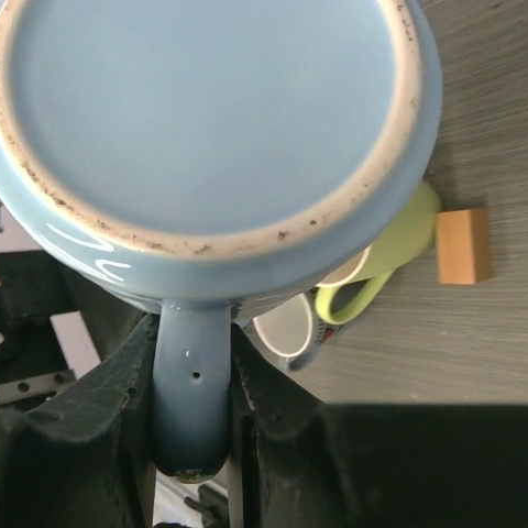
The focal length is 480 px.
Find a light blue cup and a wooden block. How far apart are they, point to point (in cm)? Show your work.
Light blue cup: pixel (205, 131), depth: about 9.3 cm
Wooden block: pixel (464, 244), depth: about 31.5 cm
Difference in the image plane: about 17.5 cm
Depth difference = 31.5 - 9.3 = 22.2 cm
Distance = sqrt(difference in the image plane^2 + depth difference^2) = sqrt(17.5^2 + 22.2^2) = 28.3 cm
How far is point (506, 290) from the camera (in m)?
0.320
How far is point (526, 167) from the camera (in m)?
0.300
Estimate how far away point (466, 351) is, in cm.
34.9
